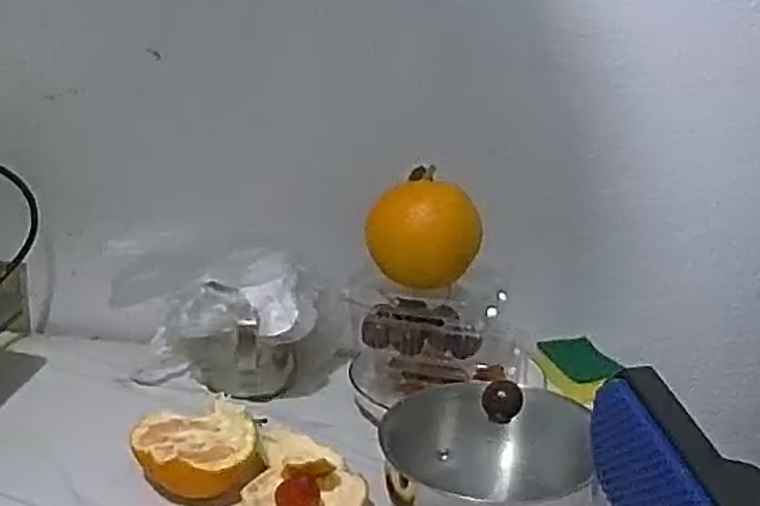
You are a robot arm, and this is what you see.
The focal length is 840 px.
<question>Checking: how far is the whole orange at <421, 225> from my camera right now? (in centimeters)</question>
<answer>approximately 65.0 cm</answer>
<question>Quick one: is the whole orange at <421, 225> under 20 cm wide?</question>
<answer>yes</answer>
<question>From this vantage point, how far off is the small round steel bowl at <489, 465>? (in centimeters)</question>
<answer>approximately 53.2 cm</answer>
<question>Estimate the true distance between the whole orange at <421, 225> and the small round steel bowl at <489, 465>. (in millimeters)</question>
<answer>approximately 199 mm</answer>
